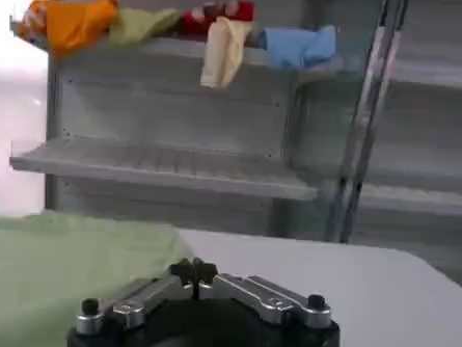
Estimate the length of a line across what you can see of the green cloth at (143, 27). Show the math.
Real span: about 15.1 cm
Edge pixels: (111, 27), (169, 28)
Span in the image = sqrt((169 - 111)^2 + (28 - 27)^2) = 58 px
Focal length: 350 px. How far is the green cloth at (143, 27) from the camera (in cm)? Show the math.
Distance = focal length * real span / span in the image = 350 * 15.1 / 58 = 91.1 cm
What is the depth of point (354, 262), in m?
0.427
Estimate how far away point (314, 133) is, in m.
1.143
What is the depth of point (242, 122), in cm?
130.1
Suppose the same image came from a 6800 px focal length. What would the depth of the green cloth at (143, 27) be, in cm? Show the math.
Distance = focal length * real span / span in the image = 6800 * 15.1 / 58 = 1770.3 cm
